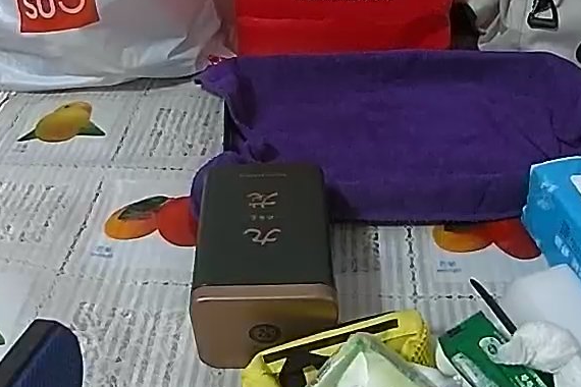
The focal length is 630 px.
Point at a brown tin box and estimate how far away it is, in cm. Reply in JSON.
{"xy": [264, 266], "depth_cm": 33.9}
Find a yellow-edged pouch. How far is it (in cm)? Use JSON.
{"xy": [269, 383], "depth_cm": 29.9}
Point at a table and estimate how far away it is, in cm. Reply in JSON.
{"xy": [30, 245], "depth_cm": 42.0}
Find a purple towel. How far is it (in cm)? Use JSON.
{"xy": [416, 133], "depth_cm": 55.5}
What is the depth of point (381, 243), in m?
0.446
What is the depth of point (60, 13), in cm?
52.6
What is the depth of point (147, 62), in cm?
58.5
